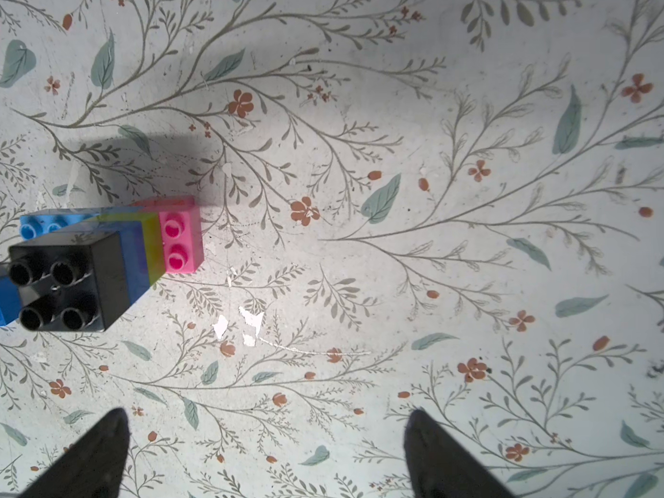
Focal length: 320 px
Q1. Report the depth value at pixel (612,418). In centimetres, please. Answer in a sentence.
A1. The camera sees pixel (612,418) at a depth of 27.9 centimetres.

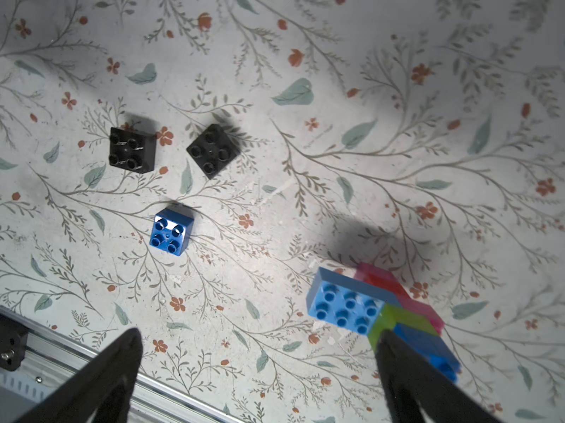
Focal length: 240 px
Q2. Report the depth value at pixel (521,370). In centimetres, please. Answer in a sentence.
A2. The camera sees pixel (521,370) at a depth of 26.9 centimetres.

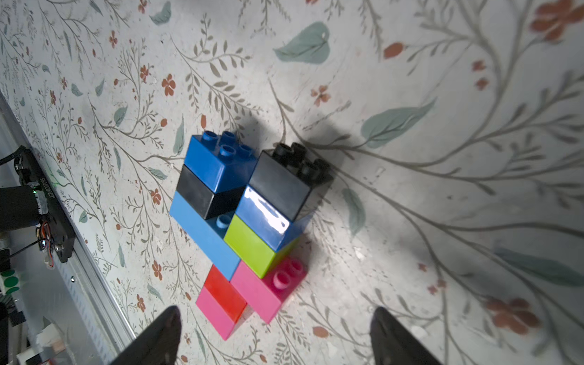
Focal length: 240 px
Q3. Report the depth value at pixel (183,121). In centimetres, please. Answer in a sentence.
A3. The camera sees pixel (183,121) at a depth of 18.4 centimetres.

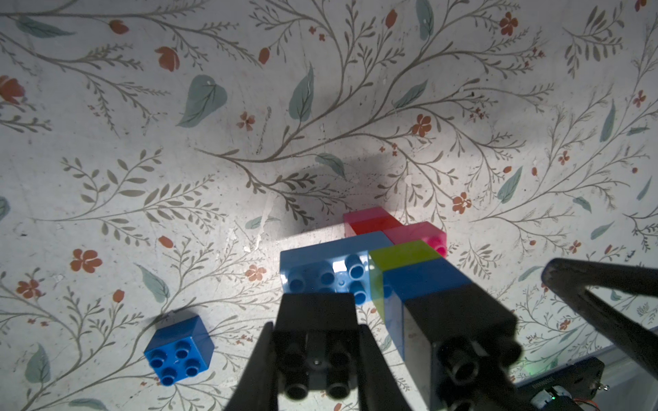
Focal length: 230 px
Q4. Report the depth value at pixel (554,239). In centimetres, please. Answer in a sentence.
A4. The camera sees pixel (554,239) at a depth of 24.1 centimetres.

